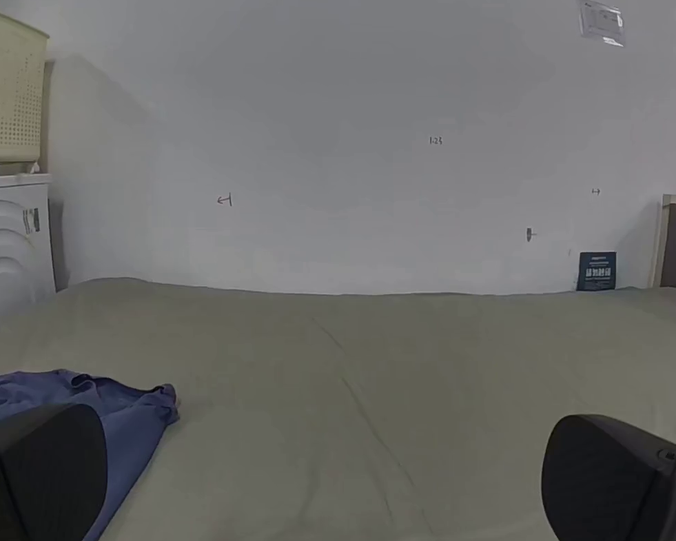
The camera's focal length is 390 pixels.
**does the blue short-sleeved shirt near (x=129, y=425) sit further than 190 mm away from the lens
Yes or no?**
yes

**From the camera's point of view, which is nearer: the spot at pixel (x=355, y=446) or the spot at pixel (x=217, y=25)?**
the spot at pixel (x=355, y=446)

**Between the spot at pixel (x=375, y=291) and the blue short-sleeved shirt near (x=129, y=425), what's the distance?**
902 mm

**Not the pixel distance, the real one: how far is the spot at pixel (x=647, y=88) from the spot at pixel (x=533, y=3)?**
564 mm

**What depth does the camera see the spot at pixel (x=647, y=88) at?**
1073 mm

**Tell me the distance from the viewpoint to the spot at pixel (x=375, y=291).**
1230 mm

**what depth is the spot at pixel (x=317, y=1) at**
1025 mm

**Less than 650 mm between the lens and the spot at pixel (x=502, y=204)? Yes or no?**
no

